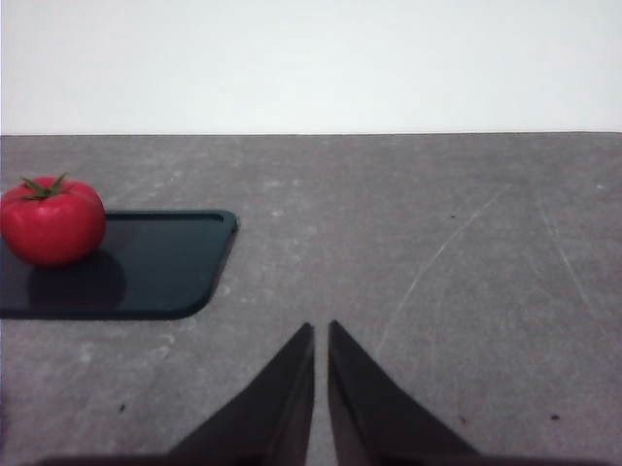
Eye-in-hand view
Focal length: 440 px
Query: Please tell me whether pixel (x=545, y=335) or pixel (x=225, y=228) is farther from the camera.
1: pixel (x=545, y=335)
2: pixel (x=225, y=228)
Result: 2
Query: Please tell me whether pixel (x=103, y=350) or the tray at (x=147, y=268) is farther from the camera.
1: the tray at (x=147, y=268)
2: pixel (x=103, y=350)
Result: 1
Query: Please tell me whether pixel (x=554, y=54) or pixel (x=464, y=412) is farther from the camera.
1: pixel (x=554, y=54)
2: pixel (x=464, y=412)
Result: 1
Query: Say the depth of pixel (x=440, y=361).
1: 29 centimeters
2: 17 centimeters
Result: 1
